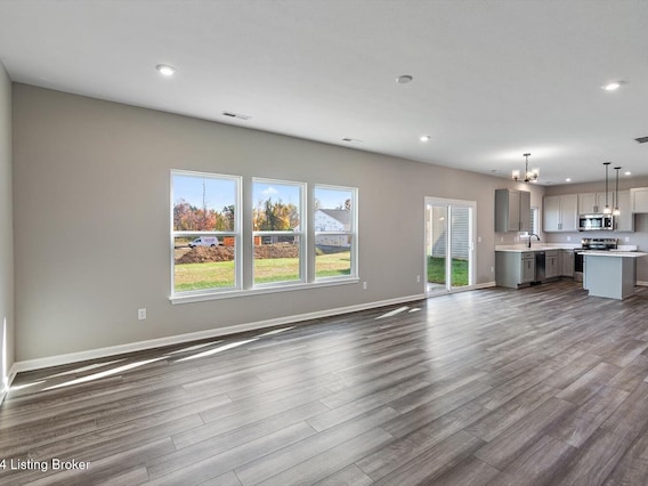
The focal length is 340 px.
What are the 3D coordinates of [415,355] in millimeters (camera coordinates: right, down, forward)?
(1008, 1234, 3737)

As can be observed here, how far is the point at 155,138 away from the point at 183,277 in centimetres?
169

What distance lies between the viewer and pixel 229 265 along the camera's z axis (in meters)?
4.68

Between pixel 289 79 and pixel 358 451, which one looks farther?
pixel 289 79

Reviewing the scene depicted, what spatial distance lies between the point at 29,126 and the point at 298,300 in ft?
12.1

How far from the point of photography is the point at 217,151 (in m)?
4.47

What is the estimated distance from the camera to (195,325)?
4.32 meters

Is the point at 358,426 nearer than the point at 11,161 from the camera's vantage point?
Yes

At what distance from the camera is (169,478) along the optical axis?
190 cm

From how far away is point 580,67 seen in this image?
2.90 metres

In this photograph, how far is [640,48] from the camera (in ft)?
8.42

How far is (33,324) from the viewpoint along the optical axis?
342cm

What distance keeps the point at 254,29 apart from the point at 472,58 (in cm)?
175

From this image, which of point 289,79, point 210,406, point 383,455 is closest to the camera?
point 383,455

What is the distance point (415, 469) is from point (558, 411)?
54.7 inches

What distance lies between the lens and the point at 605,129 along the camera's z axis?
460 centimetres

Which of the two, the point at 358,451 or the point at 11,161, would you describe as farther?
the point at 11,161

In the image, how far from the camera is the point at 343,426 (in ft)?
7.83

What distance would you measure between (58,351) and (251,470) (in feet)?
9.15

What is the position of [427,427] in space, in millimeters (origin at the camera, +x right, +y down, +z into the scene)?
(714, 1274, 2353)

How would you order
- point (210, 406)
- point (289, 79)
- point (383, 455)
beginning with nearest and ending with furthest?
point (383, 455), point (210, 406), point (289, 79)

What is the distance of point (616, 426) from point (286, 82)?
3.81 m

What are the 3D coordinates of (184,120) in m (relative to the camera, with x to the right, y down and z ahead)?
(-1.71, -1.50, 4.23)
